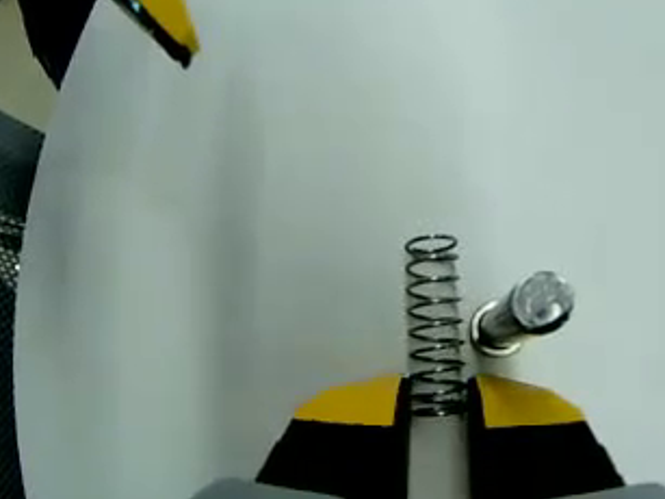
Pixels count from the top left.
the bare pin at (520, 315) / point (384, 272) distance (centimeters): 6.9
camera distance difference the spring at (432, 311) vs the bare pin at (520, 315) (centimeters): 6.0
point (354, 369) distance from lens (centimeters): 13.4
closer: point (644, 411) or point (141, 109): point (644, 411)
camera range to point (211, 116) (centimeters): 16.8
